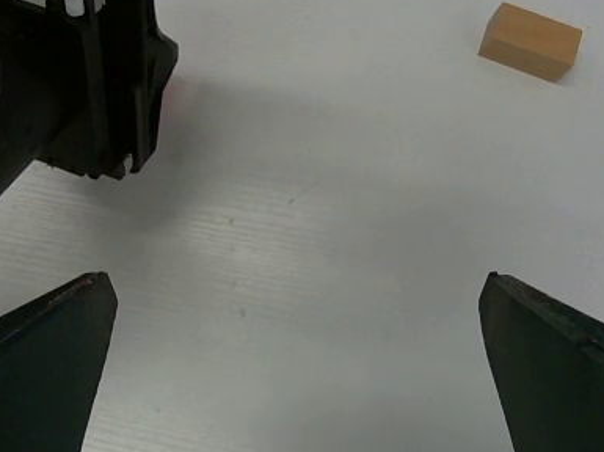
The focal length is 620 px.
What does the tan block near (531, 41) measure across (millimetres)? ~32 millimetres
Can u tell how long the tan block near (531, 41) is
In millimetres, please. ~53 millimetres
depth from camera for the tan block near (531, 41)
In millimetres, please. ~351 millimetres
